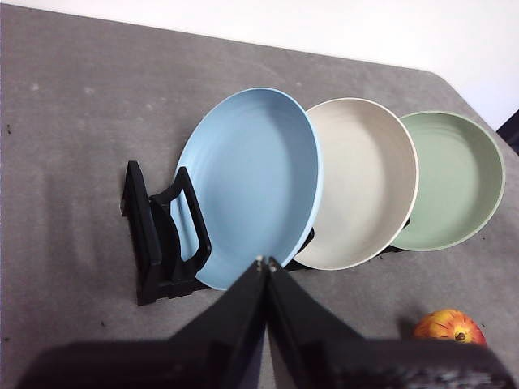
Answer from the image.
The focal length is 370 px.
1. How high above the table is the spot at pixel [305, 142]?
164 mm
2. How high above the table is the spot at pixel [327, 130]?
117 mm
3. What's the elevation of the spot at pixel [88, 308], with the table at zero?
0 mm
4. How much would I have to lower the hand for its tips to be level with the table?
248 mm
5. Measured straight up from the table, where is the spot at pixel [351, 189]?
103 mm
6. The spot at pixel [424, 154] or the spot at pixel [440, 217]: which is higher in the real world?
the spot at pixel [424, 154]
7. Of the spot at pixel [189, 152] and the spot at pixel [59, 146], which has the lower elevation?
the spot at pixel [59, 146]
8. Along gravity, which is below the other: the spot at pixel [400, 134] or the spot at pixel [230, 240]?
the spot at pixel [230, 240]
